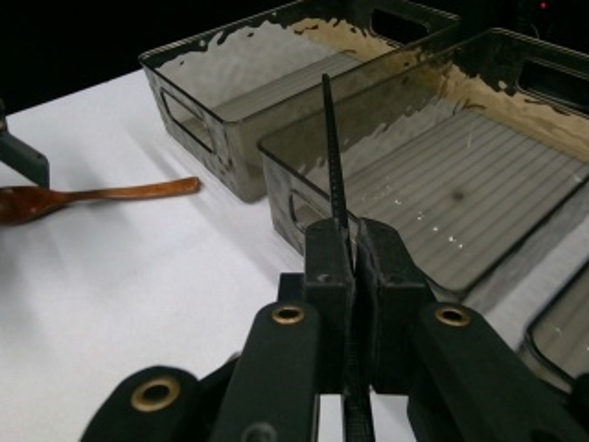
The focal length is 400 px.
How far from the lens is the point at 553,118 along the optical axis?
34.1 centimetres

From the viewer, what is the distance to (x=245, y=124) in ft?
0.896

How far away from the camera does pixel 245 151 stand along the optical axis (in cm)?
28.9

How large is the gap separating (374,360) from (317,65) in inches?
17.86

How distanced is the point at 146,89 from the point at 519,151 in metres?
0.404

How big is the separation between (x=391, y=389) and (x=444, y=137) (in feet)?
1.088

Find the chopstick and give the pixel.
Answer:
(332, 155)

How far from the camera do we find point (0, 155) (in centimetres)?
27.7

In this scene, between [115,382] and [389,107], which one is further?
[389,107]

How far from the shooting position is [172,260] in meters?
0.291

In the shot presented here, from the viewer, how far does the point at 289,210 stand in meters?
0.259

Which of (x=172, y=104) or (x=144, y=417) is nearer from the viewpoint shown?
(x=144, y=417)

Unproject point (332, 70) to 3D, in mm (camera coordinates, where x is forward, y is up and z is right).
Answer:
(464, 174, 44)

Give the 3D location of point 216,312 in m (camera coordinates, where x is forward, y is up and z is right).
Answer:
(0.258, -0.058, -0.050)

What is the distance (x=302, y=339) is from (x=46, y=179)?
0.927 feet

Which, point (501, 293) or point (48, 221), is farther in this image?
point (48, 221)

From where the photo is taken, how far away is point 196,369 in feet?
0.763

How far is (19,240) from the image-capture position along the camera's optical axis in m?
0.320
